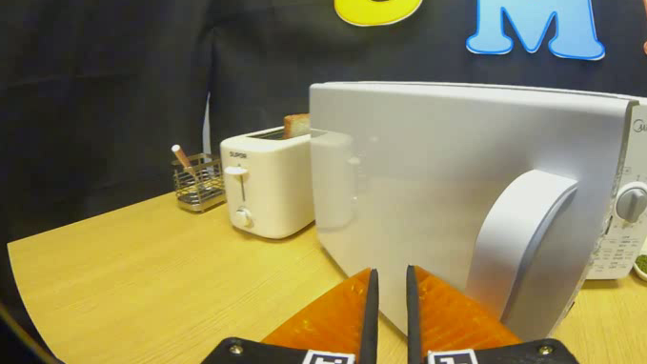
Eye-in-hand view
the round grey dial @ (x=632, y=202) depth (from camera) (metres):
0.176
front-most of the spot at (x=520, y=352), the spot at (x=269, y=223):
spot at (x=520, y=352)
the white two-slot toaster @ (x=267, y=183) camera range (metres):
0.405
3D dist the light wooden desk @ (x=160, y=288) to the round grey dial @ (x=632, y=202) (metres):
0.494
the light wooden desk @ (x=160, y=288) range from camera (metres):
0.308
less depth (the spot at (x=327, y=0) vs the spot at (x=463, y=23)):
spot at (x=463, y=23)
